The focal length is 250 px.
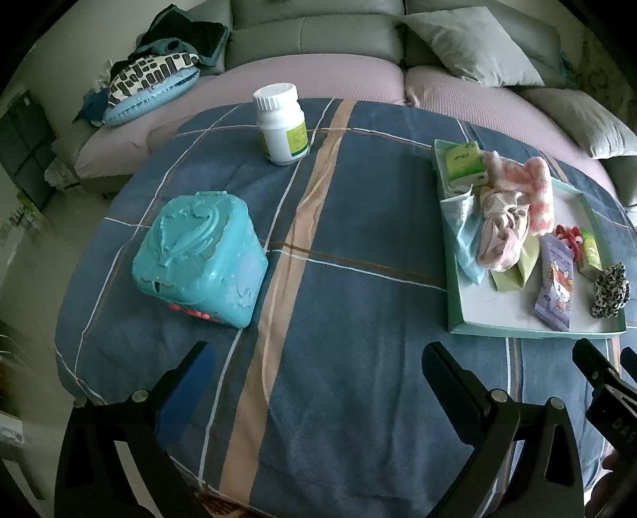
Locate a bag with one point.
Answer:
(151, 87)

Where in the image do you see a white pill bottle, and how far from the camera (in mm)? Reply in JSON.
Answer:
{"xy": [280, 123], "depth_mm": 235}

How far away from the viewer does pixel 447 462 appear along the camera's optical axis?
4.72 inches

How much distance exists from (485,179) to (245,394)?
0.993 ft

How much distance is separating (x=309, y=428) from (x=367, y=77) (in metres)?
0.71

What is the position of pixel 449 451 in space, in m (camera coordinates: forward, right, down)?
(0.124, 0.096, 0.129)

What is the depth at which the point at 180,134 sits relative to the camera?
36.1 cm

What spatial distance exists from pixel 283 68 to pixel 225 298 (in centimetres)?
76.5

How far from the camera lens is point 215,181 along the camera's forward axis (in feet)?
0.92

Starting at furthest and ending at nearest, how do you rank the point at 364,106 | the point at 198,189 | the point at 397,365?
the point at 364,106, the point at 198,189, the point at 397,365

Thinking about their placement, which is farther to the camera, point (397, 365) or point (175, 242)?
point (397, 365)

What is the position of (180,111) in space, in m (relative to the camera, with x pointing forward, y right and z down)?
(0.523, -0.403, -0.482)

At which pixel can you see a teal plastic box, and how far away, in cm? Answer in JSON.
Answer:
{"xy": [198, 255], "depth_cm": 13.0}

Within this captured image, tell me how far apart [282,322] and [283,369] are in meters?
0.04

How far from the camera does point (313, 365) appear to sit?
0.17 metres

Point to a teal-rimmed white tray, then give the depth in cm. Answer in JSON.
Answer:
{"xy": [454, 279], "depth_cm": 16.8}

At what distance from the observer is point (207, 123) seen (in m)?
0.37

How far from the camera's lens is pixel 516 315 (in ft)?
0.54

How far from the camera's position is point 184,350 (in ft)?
0.59

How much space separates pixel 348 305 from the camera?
0.624ft

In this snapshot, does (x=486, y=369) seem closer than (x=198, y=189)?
Yes
